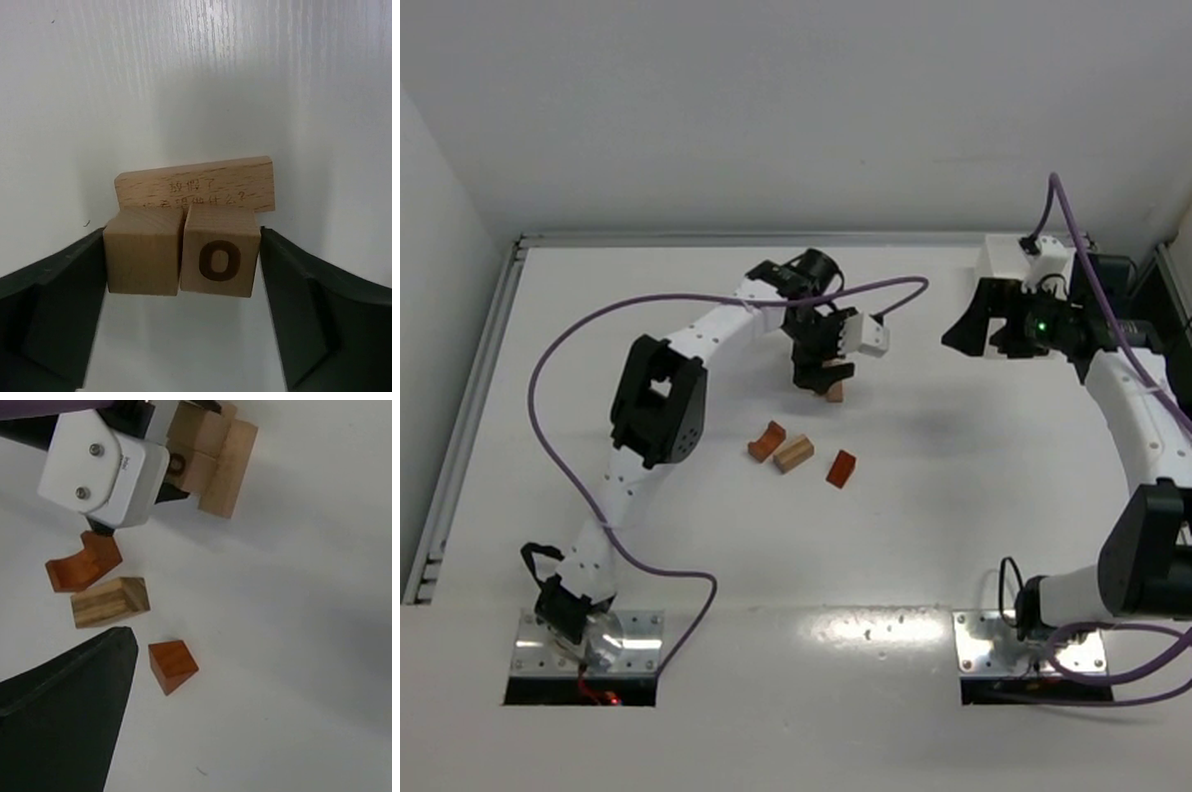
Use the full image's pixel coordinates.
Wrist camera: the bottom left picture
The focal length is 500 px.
<question>Say the depth of the reddish arch at (83, 566).</question>
<answer>472 mm</answer>
<question>Say the depth of the striped tan block at (110, 602).</question>
<answer>430 mm</answer>
<question>Say the depth of the reddish wedge at (173, 664).</question>
<answer>396 mm</answer>
<question>Say the depth of the point at (60, 591).</question>
<answer>471 mm</answer>
<question>Say the depth of the point at (337, 714).</question>
<answer>343 mm</answer>
<question>Say the depth of the point at (251, 496).</question>
<answer>384 mm</answer>
<question>Give the depth of the point at (95, 613) relative to the camera.</question>
<answer>440 mm</answer>
